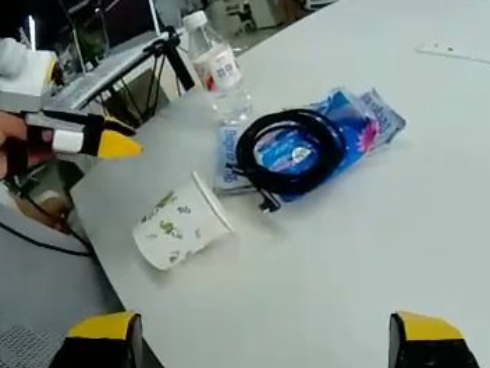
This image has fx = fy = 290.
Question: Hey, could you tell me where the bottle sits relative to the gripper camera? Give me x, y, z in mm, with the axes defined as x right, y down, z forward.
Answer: (-61, -178, 366)

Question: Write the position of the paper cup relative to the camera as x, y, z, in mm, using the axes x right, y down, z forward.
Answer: (-59, 30, 244)

